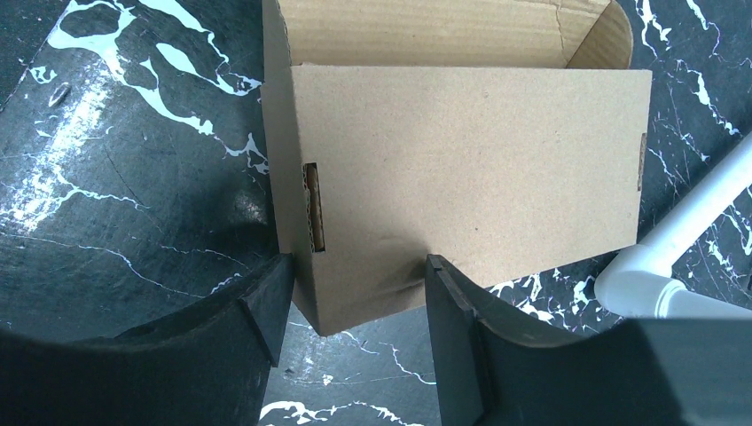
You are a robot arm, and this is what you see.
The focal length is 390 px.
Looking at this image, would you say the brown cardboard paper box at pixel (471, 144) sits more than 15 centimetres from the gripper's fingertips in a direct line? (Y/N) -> N.
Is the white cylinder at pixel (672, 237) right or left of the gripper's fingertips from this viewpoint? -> Right.
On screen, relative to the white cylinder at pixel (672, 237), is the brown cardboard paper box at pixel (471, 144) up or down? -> Up.
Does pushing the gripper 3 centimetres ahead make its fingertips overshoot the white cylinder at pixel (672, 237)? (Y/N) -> N.
